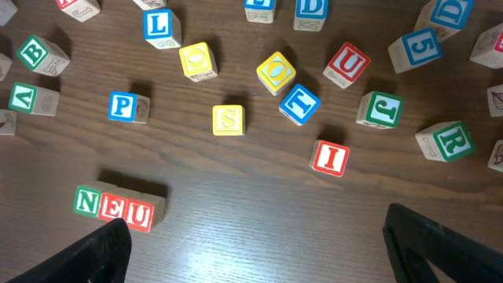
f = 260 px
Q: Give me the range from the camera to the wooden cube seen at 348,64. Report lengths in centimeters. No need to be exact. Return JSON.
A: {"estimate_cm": 24}
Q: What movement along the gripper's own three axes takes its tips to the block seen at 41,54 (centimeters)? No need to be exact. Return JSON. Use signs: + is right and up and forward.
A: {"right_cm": -23, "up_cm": 4, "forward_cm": 22}
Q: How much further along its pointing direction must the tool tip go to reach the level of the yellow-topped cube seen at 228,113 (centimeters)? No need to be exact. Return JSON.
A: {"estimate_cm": 17}
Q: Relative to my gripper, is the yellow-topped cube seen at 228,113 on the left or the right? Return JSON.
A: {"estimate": "left"}
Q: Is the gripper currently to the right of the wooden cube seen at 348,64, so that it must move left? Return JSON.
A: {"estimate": false}
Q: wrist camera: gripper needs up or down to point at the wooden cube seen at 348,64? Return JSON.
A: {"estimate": "up"}
